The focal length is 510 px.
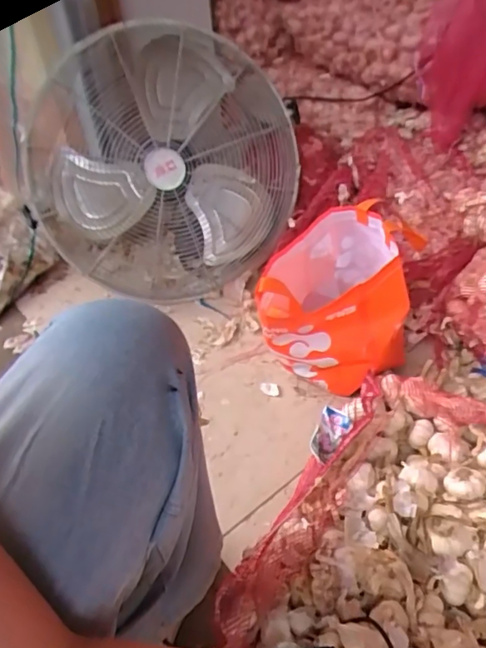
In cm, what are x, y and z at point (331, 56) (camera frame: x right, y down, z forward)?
(20.4, -61.6, 118.4)

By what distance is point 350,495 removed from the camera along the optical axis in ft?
2.199

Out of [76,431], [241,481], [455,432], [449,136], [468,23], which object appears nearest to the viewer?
[76,431]

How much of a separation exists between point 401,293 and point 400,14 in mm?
617

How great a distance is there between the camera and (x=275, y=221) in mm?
1087

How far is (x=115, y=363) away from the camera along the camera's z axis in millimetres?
359

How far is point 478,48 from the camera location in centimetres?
90.8

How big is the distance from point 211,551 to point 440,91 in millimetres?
922

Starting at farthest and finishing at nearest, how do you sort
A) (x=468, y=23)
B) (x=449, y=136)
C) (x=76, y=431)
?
(x=449, y=136), (x=468, y=23), (x=76, y=431)

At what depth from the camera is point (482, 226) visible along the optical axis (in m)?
0.759

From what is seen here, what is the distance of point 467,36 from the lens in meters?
0.901

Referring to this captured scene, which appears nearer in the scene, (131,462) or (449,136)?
(131,462)

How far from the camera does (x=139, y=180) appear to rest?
104.5 centimetres

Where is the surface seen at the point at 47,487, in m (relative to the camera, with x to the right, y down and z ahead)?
(-0.129, 0.108, 0.338)

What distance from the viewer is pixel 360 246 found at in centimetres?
90.7

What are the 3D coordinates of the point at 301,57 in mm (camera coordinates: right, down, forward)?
(143, -652, 1258)

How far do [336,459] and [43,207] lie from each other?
84.0 centimetres

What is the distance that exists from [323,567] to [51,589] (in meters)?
0.366

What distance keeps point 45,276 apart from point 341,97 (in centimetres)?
82.5

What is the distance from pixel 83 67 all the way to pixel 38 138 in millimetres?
211

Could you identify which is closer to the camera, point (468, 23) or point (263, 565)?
point (263, 565)

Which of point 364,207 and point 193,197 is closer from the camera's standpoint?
point 364,207

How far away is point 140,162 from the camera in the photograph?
3.390 ft
